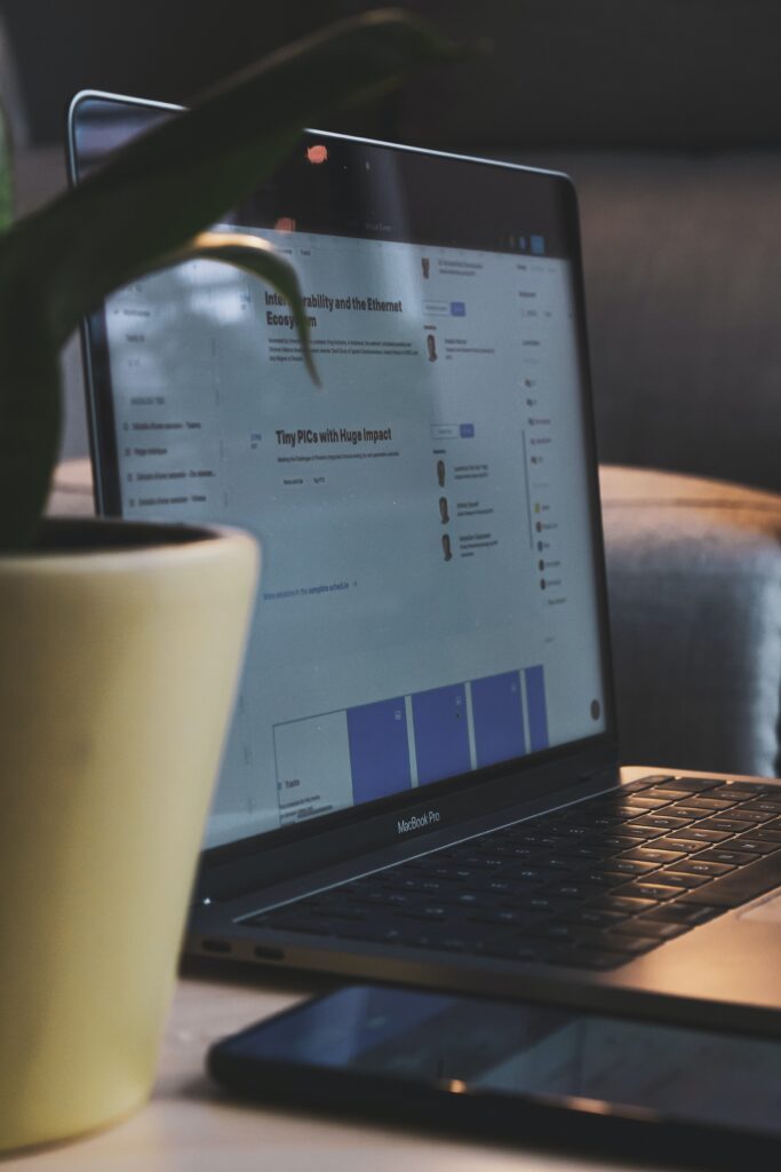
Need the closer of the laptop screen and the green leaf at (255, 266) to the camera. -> the green leaf
